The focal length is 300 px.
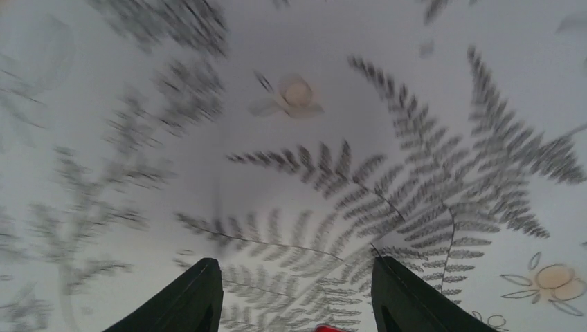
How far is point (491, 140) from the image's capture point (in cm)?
7.8

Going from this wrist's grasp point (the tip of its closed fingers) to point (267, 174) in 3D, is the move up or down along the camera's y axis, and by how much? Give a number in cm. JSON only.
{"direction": "up", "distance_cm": 3.2}

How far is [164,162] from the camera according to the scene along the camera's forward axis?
8.9 centimetres

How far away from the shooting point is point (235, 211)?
3.69 inches

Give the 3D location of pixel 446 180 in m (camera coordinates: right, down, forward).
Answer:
(0.043, 0.003, 0.083)

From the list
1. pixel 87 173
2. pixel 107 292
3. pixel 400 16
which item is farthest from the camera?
pixel 107 292

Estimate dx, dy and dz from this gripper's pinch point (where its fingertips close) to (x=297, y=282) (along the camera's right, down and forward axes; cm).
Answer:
(-0.1, 0.6, 0.8)

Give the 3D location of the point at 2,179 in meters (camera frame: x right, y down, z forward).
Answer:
(-0.096, 0.004, 0.096)

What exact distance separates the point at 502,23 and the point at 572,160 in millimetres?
42

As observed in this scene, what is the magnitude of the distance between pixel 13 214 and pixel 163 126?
0.069 m

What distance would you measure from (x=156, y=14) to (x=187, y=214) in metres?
0.057

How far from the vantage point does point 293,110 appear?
79mm

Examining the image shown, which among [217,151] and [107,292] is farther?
[107,292]

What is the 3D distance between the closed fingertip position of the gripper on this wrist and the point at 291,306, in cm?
2.0

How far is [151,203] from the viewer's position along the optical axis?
95 mm

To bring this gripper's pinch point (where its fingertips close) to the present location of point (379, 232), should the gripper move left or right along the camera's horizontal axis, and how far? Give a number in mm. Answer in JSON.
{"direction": "right", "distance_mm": 24}

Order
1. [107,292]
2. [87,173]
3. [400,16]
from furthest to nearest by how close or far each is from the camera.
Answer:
[107,292]
[87,173]
[400,16]

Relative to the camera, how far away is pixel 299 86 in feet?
0.252

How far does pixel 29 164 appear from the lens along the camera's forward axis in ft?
0.306

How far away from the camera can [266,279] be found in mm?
104

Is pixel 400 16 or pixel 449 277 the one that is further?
pixel 449 277

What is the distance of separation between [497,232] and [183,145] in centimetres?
9.7

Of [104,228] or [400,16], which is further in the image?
[104,228]

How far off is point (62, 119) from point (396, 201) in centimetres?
10.1

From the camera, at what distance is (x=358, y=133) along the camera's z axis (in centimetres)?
8.0

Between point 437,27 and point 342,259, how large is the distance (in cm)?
7.1

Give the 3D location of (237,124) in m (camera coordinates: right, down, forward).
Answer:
(-0.016, -0.012, 0.082)
